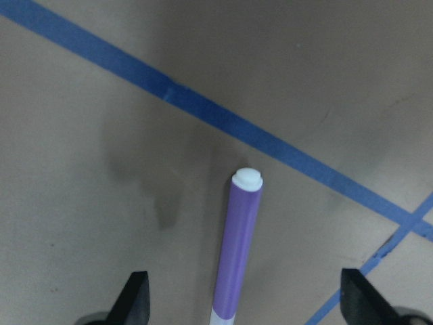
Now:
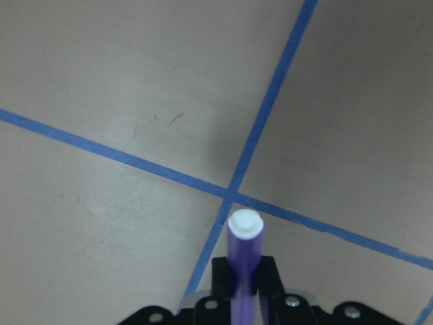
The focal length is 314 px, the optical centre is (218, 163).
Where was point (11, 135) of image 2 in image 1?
[78, 85]
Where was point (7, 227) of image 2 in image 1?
[36, 251]
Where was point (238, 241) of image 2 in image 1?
moved
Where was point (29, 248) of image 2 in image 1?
[73, 284]
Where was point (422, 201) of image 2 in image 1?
out of view
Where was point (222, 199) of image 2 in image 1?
[396, 225]
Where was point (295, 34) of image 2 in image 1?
out of view
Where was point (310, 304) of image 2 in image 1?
on the gripper
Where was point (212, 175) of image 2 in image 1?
[401, 193]
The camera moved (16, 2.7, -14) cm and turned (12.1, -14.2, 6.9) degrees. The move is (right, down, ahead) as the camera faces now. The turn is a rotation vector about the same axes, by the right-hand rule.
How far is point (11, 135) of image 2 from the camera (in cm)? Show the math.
In image 1: (78, 85)
Lens distortion: small
Corrected for the turn = (78, 85) rotated by (-12.1, 14.2, -6.9) degrees = (162, 167)
Parallax in x = 162 - 11 = 151 px
Pixels from centre = 162 - 218 = -56 px
Depth = (focal length * move right - pixels from centre * move ahead) / parallax = (314 * 16 - (-56) * (-14)) / 151 = (5024 - 784) / 151 = 4240 / 151 = 28.1 cm
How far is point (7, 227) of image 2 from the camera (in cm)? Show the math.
In image 1: (36, 251)
Lens distortion: small
Corrected for the turn = (36, 251) rotated by (-12.1, 14.2, -6.9) degrees = (133, 332)
Parallax in x = 133 - 7 = 126 px
Pixels from centre = 133 - 218 = -85 px
Depth = (focal length * move right - pixels from centre * move ahead) / parallax = (314 * 16 - (-85) * (-14)) / 126 = (5024 - 1190) / 126 = 3834 / 126 = 30.4 cm
